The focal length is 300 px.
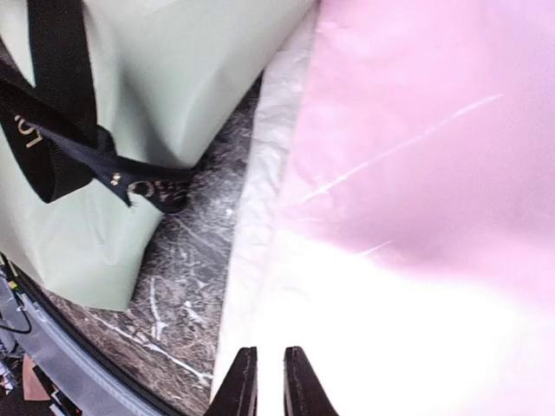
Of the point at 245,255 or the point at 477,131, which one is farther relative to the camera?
the point at 245,255

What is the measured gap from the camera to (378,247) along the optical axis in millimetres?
118

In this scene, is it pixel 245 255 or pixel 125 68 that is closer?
pixel 125 68

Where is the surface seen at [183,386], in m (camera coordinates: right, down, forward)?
(-0.080, 0.164, 0.234)

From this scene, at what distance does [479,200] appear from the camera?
95 mm

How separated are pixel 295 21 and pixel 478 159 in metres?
0.082

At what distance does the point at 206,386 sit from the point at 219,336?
79 millimetres

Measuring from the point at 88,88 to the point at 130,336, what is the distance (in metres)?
0.229

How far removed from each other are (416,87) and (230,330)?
165mm

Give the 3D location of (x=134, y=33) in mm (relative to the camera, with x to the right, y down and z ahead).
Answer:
(-49, -64, 88)

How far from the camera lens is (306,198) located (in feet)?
0.404

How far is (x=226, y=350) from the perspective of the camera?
0.183m

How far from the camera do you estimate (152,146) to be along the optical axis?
0.355 feet

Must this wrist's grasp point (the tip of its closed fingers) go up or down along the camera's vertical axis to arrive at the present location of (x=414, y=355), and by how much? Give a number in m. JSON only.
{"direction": "down", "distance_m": 0.023}

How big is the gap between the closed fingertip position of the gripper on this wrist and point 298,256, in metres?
0.052

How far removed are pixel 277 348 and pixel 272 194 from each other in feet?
0.306

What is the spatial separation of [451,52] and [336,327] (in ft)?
0.434

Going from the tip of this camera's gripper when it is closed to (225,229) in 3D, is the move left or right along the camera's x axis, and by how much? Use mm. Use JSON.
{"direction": "left", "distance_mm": 23}

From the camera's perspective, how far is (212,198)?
0.149 metres

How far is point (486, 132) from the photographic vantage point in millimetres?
86

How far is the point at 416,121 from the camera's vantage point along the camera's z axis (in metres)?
0.096

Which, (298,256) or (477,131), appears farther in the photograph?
(298,256)

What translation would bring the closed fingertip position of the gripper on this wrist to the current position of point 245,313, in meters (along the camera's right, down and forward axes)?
(-0.014, 0.008, 0.069)

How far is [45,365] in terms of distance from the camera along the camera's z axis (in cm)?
51.9

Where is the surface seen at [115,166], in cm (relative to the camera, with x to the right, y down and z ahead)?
(-5.3, -1.5, 9.3)
